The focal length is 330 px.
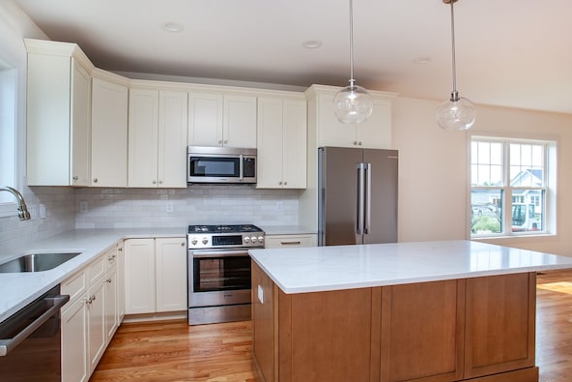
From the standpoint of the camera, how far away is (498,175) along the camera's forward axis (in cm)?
535

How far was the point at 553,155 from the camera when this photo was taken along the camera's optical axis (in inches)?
223

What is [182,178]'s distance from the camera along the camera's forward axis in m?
3.57

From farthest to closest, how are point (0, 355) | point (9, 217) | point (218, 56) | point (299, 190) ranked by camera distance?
point (299, 190), point (218, 56), point (9, 217), point (0, 355)

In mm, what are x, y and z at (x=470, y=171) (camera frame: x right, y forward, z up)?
(2755, 4996, 288)

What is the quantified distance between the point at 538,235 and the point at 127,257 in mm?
6108

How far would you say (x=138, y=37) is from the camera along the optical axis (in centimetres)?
287

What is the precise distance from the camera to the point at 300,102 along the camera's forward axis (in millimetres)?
3881

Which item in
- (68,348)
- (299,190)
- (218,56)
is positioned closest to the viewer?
(68,348)

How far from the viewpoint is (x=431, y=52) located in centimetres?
318

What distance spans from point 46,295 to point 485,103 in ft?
18.5

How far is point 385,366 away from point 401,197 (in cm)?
310

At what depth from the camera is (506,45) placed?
9.92 feet

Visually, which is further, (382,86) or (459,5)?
(382,86)

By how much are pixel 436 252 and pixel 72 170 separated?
2.90 metres

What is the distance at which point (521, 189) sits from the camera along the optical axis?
5.48m

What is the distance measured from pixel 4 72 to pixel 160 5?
122cm

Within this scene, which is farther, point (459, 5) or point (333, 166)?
point (333, 166)

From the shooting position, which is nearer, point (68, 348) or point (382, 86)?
point (68, 348)

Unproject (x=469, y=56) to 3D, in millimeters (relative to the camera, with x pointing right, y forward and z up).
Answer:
(1791, 3264, 1313)

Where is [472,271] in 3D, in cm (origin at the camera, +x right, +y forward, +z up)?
(106, 189, -46)

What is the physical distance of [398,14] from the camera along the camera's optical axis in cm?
248

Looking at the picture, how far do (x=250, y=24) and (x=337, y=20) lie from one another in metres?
0.68
